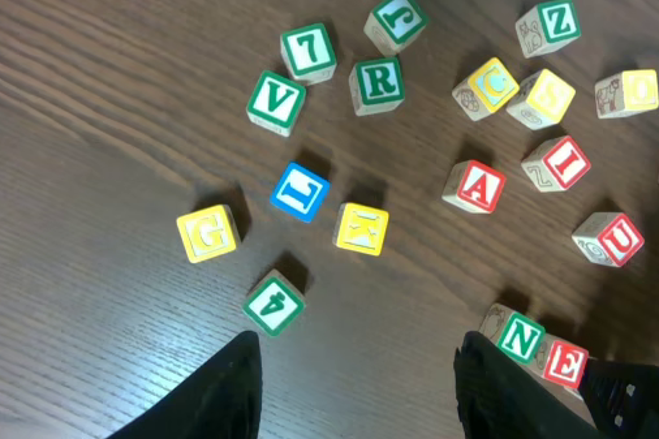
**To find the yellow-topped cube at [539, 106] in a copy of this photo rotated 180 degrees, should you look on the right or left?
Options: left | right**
left

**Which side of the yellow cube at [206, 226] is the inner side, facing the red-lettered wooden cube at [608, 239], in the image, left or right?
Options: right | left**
right

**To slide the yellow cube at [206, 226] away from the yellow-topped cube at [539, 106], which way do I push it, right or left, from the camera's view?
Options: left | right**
left

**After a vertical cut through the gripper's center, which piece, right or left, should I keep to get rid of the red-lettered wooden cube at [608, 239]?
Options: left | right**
left

